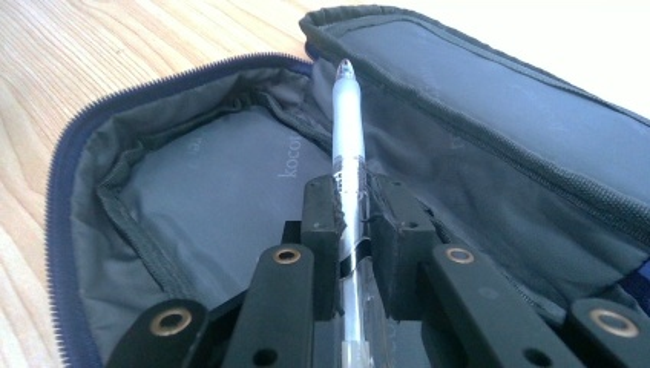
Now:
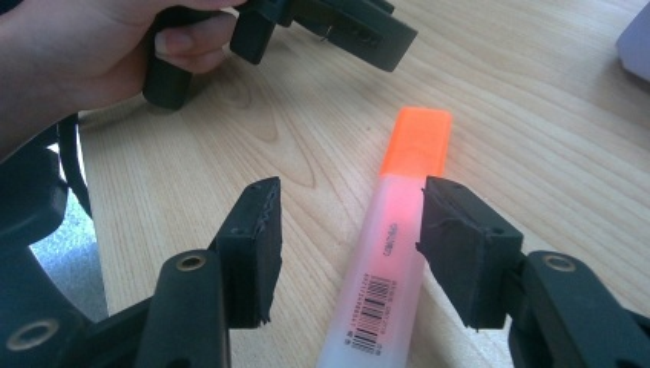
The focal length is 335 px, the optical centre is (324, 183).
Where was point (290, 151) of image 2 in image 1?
out of view
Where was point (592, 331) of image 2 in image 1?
on the gripper
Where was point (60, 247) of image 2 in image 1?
out of view
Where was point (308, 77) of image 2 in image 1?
out of view
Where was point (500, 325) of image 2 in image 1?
on the gripper
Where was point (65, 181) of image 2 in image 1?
out of view
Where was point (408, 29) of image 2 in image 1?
out of view
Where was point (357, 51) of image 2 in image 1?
out of view
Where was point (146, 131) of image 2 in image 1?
out of view
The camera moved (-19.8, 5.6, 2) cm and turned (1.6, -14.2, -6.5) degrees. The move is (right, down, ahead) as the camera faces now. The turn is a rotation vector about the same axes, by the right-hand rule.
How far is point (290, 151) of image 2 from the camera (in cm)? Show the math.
In image 1: out of view, so can't triangulate
Depth by eye ≈ 17.0 cm
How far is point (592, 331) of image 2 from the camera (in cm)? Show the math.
In image 1: it moves with the camera, so can't triangulate
Depth by eye ≈ 5.0 cm
